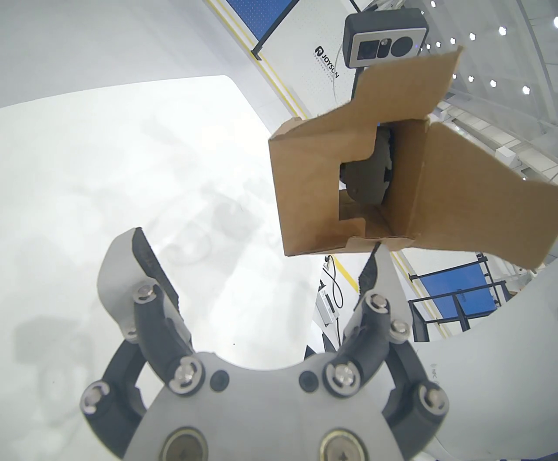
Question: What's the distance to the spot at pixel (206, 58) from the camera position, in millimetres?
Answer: 1745 millimetres

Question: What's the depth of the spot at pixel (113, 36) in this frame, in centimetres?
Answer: 111.9 centimetres

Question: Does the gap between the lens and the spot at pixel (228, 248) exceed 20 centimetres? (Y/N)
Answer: Y

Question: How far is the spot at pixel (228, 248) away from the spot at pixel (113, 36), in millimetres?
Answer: 1643 millimetres

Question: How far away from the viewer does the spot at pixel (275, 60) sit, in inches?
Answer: 101.7 inches

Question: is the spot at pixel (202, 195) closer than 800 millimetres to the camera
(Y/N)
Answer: Y

